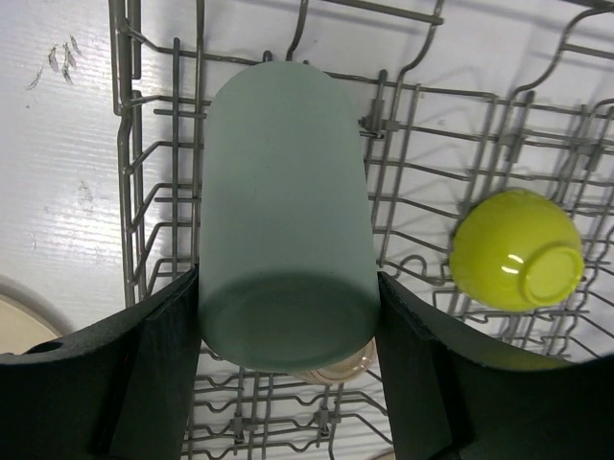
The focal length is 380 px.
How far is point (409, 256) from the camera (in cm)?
33.6
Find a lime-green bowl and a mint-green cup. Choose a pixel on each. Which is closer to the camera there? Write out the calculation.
Lime-green bowl: pixel (516, 261), depth ≈ 29.1 cm
Mint-green cup: pixel (289, 301), depth ≈ 11.5 cm
Compare the depths: 11.5 < 29.1
Answer: mint-green cup
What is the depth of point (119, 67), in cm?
16.1
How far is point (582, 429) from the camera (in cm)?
4.1
